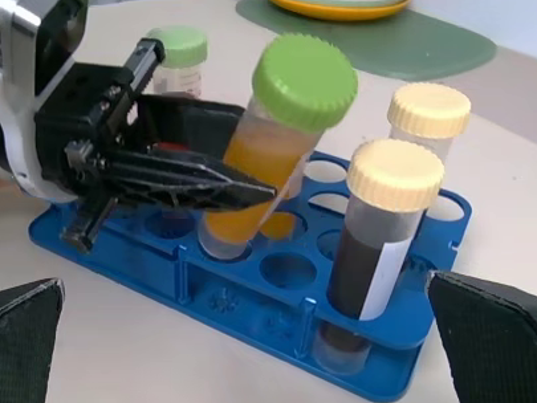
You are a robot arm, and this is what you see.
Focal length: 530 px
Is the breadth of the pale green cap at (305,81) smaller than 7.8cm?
Yep.
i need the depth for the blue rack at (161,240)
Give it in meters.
Around 0.268m.
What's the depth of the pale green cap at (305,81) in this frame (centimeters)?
Close to 18.7cm.
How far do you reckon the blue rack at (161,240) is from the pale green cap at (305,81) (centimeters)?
I'd say 11.3cm.
